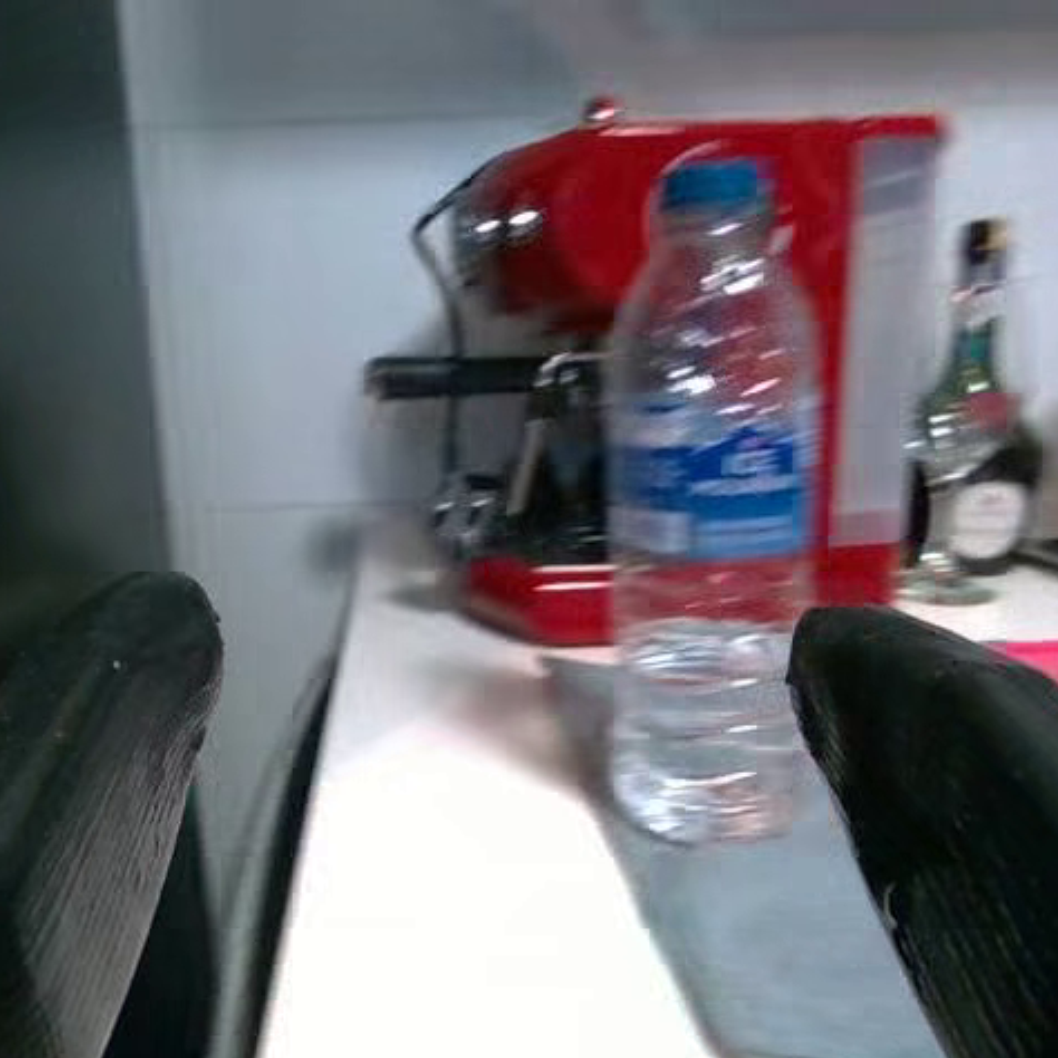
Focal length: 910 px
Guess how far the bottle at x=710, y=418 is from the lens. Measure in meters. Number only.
0.257
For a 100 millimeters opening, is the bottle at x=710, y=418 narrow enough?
yes
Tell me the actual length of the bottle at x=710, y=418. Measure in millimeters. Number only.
207
